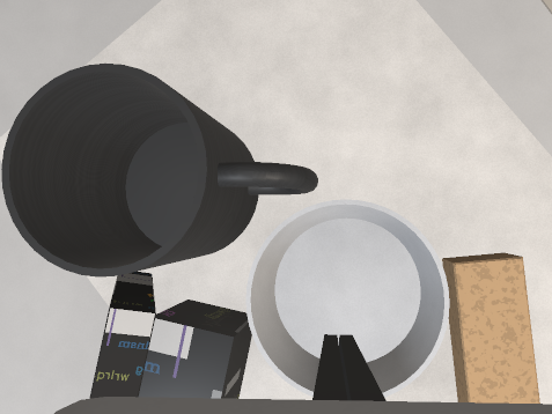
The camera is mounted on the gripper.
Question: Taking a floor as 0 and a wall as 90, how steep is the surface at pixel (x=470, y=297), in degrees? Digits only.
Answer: 0

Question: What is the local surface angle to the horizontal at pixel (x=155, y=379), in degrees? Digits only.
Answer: 0

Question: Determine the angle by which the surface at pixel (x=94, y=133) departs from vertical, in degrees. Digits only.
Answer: 0

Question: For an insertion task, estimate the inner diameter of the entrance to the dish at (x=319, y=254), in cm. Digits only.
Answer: 8.9

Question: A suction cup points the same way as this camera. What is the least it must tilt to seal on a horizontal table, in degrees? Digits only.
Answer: 9

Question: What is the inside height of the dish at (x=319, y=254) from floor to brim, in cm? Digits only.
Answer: 3.2

